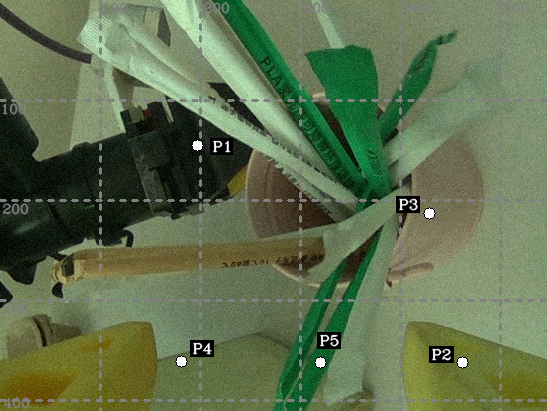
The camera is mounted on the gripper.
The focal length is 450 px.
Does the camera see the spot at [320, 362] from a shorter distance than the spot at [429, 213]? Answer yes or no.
Yes.
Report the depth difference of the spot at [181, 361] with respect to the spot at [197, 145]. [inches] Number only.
2.4
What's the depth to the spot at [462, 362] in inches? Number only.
2.9
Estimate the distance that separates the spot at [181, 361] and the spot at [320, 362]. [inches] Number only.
6.8
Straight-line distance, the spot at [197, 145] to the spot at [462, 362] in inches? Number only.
7.4
